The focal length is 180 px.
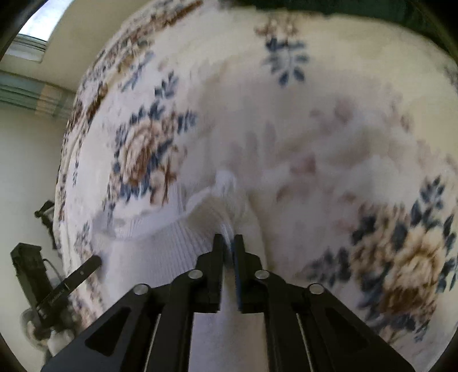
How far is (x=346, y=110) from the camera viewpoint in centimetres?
12.4

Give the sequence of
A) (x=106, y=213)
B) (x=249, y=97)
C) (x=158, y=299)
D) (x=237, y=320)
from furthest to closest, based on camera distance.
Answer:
(x=106, y=213) → (x=249, y=97) → (x=237, y=320) → (x=158, y=299)

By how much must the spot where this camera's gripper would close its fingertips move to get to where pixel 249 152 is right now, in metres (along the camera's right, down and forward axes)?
(0.018, -0.077, 0.033)

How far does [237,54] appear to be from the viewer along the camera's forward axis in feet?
0.58

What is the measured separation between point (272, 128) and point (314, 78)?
7.9 centimetres

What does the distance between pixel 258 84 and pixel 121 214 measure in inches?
10.44

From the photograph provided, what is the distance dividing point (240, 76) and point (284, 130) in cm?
9.0

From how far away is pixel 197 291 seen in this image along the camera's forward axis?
0.07 m

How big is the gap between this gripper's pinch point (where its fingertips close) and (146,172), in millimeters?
165

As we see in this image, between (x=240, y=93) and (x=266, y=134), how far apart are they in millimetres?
61

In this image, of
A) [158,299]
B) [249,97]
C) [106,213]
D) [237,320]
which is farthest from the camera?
[106,213]

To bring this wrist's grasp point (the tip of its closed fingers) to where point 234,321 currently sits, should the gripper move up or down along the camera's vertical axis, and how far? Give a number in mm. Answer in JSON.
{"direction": "down", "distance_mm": 71}

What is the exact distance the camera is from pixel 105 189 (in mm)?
284

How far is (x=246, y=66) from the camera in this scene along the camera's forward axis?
17.1cm

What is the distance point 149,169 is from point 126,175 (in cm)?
6.4

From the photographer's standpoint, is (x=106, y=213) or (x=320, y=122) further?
(x=106, y=213)

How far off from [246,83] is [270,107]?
4.7 centimetres

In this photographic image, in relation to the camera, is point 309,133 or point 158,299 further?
point 309,133

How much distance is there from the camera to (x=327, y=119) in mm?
132

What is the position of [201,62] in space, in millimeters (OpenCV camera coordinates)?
(-40, -192, 201)

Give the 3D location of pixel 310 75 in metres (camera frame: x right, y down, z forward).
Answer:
(0.086, -0.125, 0.138)

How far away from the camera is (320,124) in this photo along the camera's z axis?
135 millimetres

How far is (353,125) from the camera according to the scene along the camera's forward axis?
121 millimetres

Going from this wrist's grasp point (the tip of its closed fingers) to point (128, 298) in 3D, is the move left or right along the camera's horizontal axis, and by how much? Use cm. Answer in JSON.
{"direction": "left", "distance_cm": 4.4}

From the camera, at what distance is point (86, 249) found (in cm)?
32.7

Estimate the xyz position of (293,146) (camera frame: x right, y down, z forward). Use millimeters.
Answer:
(57, -43, 145)

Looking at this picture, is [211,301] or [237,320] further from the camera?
[237,320]
